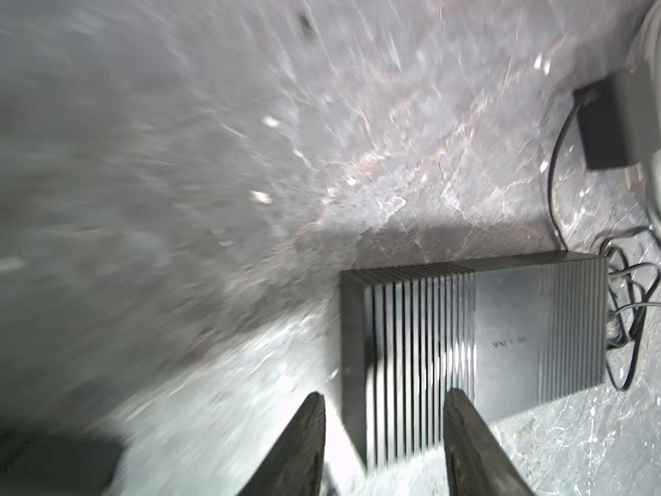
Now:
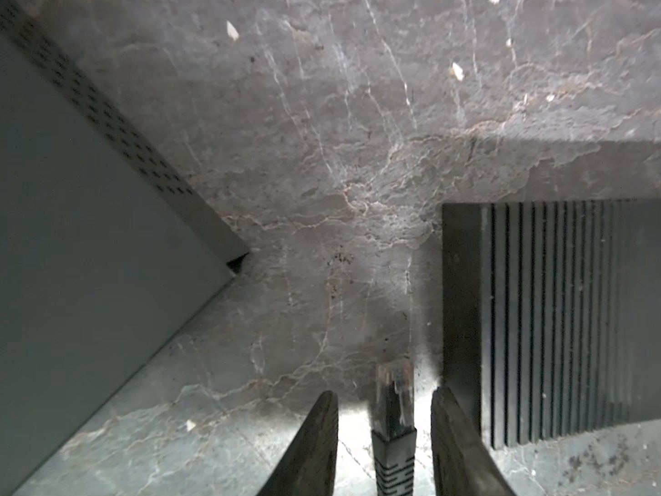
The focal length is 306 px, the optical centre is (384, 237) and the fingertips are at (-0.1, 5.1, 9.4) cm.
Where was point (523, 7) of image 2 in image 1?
[300, 119]
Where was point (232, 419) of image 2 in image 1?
out of view
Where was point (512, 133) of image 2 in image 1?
[330, 224]
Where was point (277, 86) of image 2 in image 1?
[86, 291]
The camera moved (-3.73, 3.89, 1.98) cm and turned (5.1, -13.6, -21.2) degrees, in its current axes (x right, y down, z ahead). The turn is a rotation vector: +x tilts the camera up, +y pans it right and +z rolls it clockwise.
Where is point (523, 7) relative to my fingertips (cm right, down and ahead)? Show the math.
Same point in image 1: (300, 119)
Lens distortion: small
With the camera's turn undone = (300, 119) rotated by (-5.1, 13.6, 21.2) degrees = (415, 143)
Parallax in y = 143 − 7 = 136 px
Pixels from centre = 143 − 237 = -94 px
Depth = (focal length × move down − pixels from centre × move ahead) ÷ parallax = (306 × 3.89 − (-94) × 1.98) ÷ 136 = (1190.34 − (-186.12)) ÷ 136 = 1376.46 ÷ 136 = 10.1 cm
Right of the camera ≈ 4.6 cm
Down from the camera ≈ -7.1 cm
From the fingertips = (right, down, depth) − fingertips = (4.6, -7.1, 10.1) − (-0.1, 5.1, 9.4) = (4.7, -12.2, 0.7) cm
Between the fingers? no
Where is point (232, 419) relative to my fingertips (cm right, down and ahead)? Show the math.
Same point in image 1: out of view, so can't triangulate
Depth ≈ 10.1 cm
Right of the camera ≈ -5.0 cm
Down from the camera ≈ 5.6 cm
From the fingertips = (right, down, depth) − fingertips = (-5.0, 5.6, 10.1) − (-0.1, 5.1, 9.4) = (-4.9, 0.5, 0.7) cm
Between the fingers? maybe
